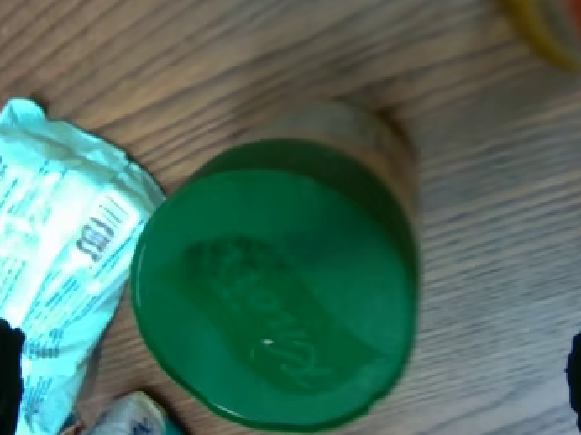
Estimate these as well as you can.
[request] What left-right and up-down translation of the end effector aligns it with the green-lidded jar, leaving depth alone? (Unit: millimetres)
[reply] left by 7 millimeters, up by 1 millimeter
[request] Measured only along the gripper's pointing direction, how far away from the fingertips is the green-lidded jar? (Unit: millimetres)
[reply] 21 millimeters
